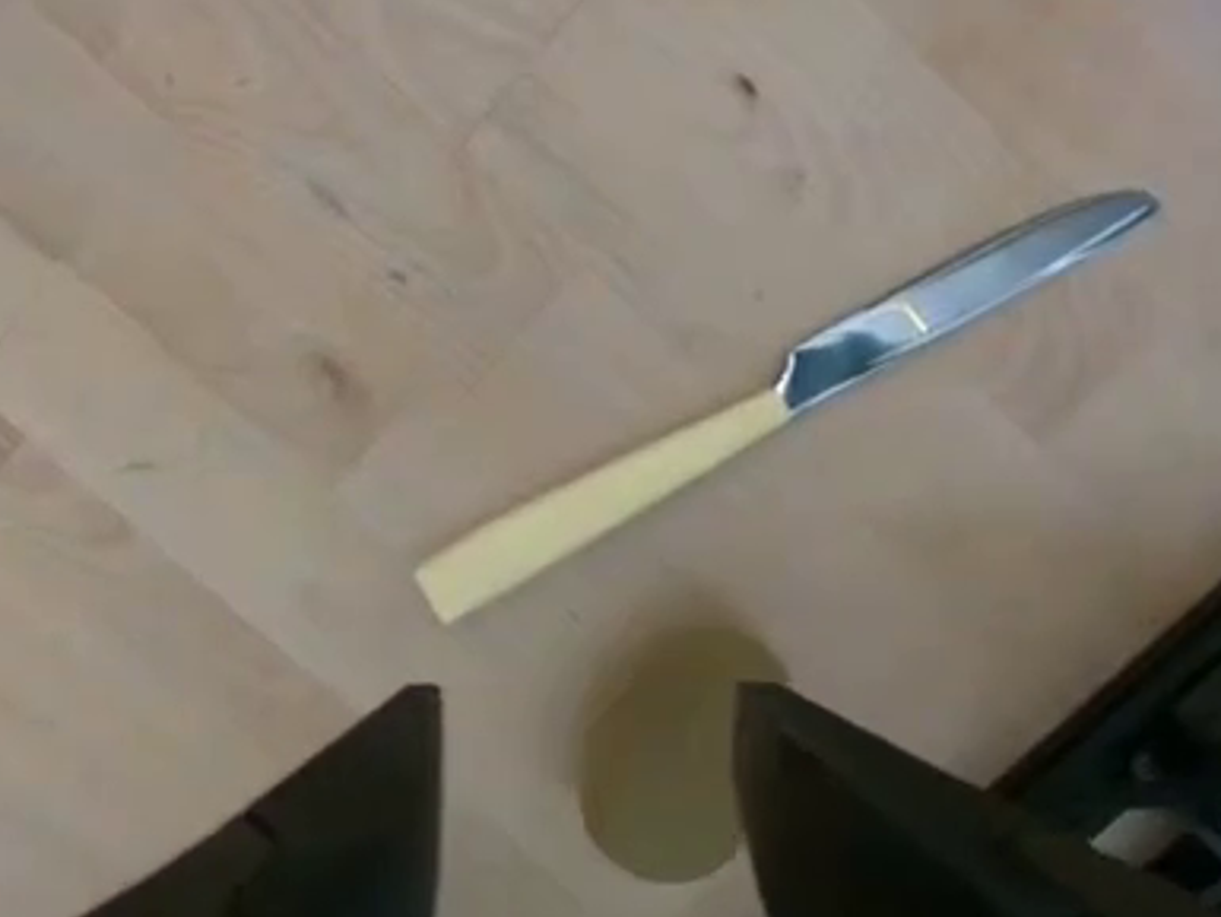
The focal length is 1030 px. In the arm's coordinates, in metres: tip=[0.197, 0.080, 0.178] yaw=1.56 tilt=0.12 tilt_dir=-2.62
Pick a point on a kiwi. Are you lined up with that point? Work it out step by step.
Kiwi: pixel (673, 753)
Spot straight below the gripper: (566, 447)
Gap right in the picture: about 0.029 m
Gap up in the picture: about -0.073 m
Picture right, in the arm's axes = (cos(yaw), sin(yaw)) = (cos(1.56), sin(1.56)) = (0.011, 1.000)
Picture up, in the arm's axes = (-sin(yaw), cos(yaw)) = (-1.000, 0.011)
Move = gap right * picture right + gap up * picture up = 0.029 * (0.011, 1.000) + (-0.073) * (-1.000, 0.011) = (0.073, 0.028) m
New position = tip + move = (0.197, 0.080) + (0.073, 0.028) = (0.270, 0.108) m
Length of the move = sqrt(0.073^2 + 0.028^2) = 0.078 m
Lined up (within 0.02 m)? 0.078 >= 0.02, so no
